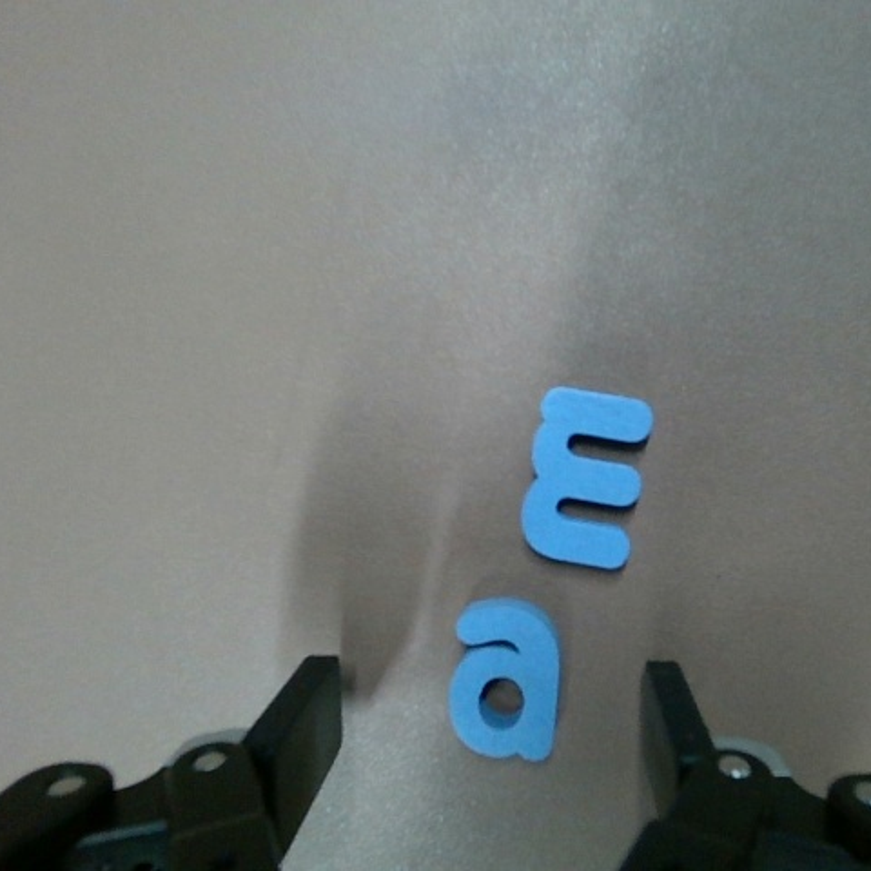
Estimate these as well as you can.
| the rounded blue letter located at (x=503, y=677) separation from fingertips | 12 mm |
